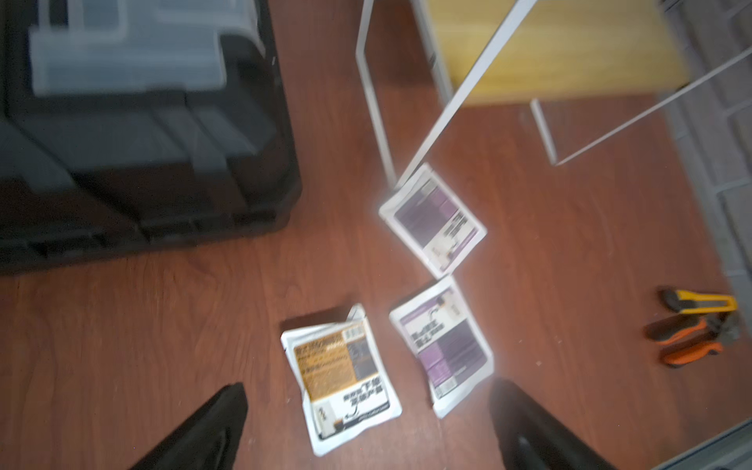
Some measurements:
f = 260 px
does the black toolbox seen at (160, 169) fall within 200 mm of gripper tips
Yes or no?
yes

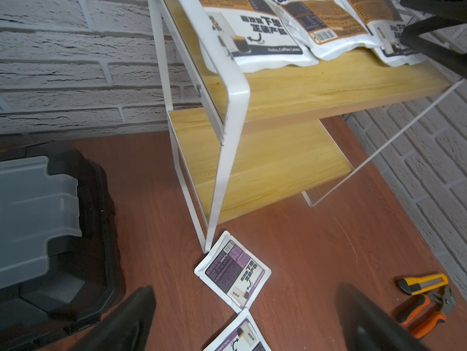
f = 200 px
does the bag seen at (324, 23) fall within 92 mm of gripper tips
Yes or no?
no

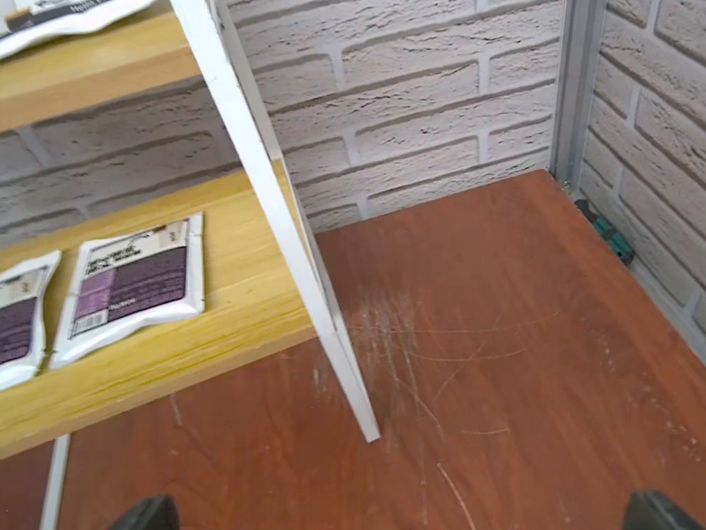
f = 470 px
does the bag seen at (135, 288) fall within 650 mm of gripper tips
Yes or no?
yes

